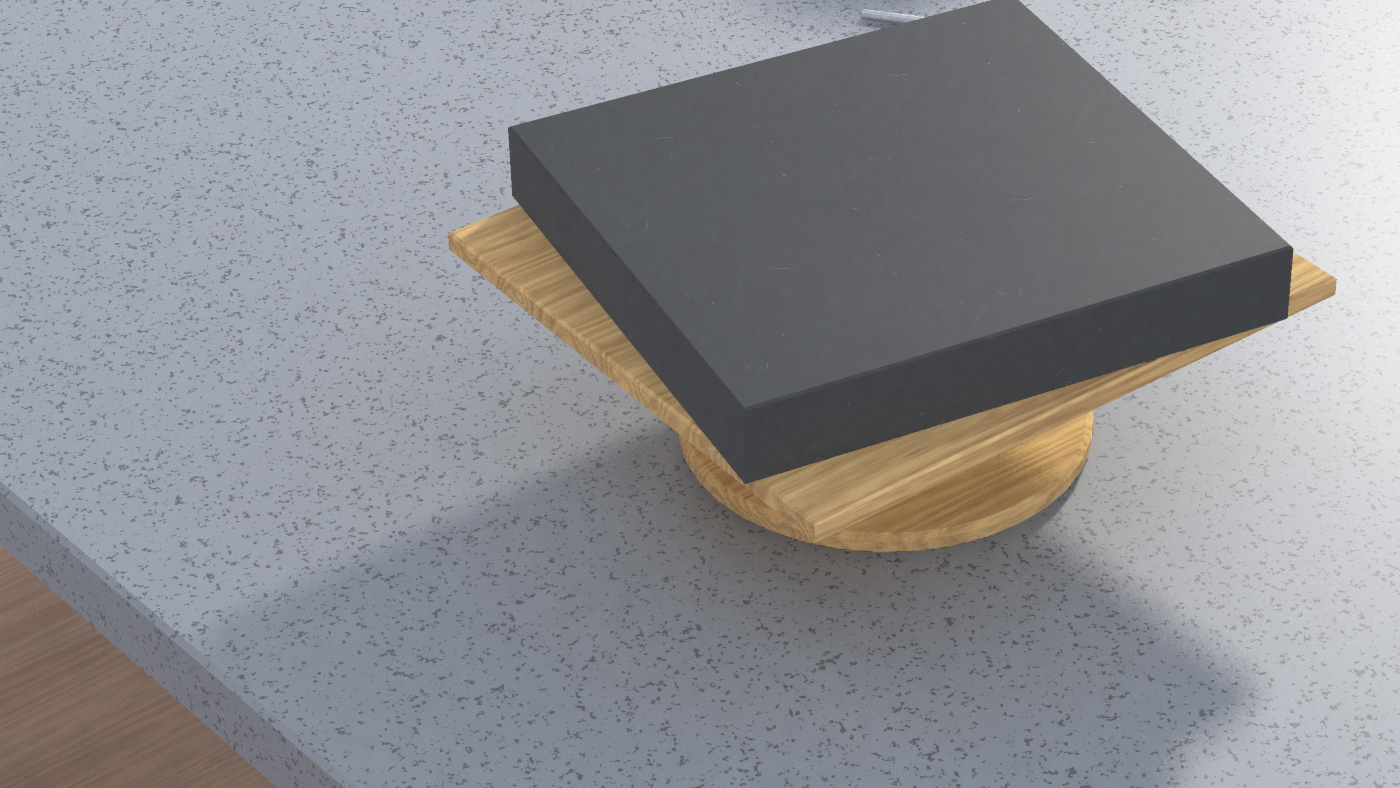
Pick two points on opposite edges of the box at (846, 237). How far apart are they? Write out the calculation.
True size ≈ 19.2 cm
Opposite edges: (606, 311), (1172, 139)
Size in the image = √((1172 - 606)² + (311 - 139)²) = 592 px
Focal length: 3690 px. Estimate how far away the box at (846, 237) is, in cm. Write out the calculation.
Distance from the camera = focal length · true size / size in the image = 3690 · 19.2 / 592 = 119.7 cm
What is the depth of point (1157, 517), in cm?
118.4
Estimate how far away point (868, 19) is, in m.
1.444
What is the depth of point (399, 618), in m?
1.152
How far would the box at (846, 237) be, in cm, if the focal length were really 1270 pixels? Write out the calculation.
Distance from the camera = focal length · true size / size in the image = 1270 · 19.2 / 592 = 41.2 cm
